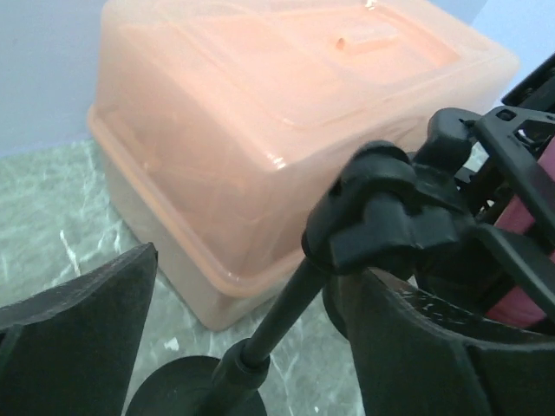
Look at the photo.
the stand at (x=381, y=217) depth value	11.1 cm
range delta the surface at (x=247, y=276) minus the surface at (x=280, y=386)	-7.7 cm
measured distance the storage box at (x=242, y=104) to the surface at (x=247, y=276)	11.0 cm
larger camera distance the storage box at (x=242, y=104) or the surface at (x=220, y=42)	the surface at (x=220, y=42)
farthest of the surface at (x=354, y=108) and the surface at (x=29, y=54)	the surface at (x=29, y=54)
